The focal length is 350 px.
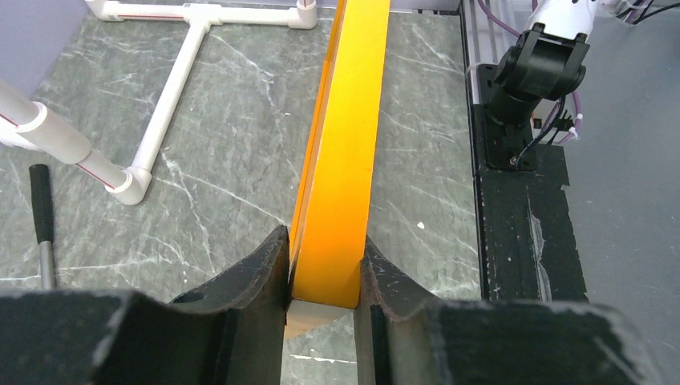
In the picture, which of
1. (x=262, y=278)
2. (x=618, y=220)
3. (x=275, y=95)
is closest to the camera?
(x=262, y=278)

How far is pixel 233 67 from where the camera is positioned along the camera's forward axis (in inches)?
23.01

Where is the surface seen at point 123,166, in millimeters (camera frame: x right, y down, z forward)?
(-314, -41, 500)

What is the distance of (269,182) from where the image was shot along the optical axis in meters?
0.485

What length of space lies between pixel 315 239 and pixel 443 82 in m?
0.533

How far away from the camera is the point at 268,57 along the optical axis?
594 mm

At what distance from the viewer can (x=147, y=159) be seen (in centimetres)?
47.9

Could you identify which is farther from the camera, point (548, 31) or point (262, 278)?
point (548, 31)

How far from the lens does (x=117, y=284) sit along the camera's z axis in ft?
1.391

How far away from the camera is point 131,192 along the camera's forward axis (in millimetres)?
442

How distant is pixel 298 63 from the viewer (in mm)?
587

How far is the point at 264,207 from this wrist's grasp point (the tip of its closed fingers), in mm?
332

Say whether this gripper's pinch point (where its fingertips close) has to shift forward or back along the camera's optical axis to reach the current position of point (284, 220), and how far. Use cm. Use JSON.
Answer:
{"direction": "forward", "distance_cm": 31.0}

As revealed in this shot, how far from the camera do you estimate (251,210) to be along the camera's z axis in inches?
18.36

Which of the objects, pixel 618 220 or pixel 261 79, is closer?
pixel 618 220

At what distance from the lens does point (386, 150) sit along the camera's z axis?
1.661ft

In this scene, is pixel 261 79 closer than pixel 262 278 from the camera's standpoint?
No

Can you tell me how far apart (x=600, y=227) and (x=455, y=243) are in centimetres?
19.3

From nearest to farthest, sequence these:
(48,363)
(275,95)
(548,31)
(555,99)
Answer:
(48,363) → (548,31) → (555,99) → (275,95)

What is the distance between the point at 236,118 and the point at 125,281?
27.4 centimetres

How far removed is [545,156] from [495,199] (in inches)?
4.26

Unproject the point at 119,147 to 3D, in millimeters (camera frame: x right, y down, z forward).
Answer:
(-329, -71, 514)

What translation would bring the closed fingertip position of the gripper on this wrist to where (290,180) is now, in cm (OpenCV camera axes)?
(-6.2, -3.8, 33.7)

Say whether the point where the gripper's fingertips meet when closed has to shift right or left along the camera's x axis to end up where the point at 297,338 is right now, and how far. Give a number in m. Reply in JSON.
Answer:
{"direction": "left", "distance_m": 0.041}

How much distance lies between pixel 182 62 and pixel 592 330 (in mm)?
637

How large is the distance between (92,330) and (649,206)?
615 millimetres

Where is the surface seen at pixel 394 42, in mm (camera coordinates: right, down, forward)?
(97, -267, 608)
